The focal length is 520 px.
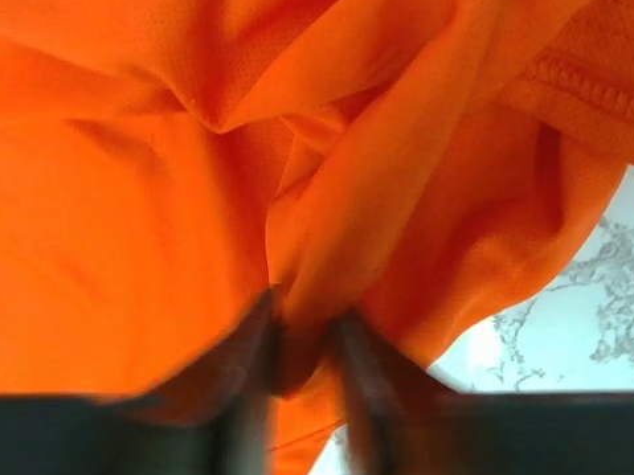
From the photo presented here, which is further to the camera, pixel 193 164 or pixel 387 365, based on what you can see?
pixel 193 164

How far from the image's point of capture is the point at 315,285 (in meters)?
0.123

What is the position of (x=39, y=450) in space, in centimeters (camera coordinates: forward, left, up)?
(3.2, 1.7, -1.3)

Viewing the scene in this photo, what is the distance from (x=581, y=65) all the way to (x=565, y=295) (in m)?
0.074

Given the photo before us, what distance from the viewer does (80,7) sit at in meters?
0.114

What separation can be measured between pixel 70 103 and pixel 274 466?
0.139 metres

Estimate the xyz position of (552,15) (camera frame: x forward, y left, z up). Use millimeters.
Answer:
(103, -47, 45)

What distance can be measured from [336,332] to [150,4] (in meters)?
0.086

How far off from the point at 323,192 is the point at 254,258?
55 millimetres

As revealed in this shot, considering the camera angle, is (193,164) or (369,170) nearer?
(369,170)

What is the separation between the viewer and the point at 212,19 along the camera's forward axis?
0.386 feet

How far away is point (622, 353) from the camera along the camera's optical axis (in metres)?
0.165

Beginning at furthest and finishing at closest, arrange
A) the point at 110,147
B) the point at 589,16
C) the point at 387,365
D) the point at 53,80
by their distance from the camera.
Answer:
1. the point at 110,147
2. the point at 53,80
3. the point at 589,16
4. the point at 387,365

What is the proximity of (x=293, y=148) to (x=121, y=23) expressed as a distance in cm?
6.1

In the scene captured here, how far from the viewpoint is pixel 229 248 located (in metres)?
0.172

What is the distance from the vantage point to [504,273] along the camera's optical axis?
143mm

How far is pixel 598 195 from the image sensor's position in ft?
0.433

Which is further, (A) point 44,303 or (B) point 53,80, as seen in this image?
(A) point 44,303

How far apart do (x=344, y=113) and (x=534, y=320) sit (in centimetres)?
9.2

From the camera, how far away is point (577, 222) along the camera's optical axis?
0.442 ft

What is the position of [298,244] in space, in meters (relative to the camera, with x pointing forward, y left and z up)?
(0.144, 0.005, -0.002)

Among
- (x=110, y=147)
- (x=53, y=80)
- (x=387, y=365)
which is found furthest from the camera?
(x=110, y=147)

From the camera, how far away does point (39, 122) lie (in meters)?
0.172
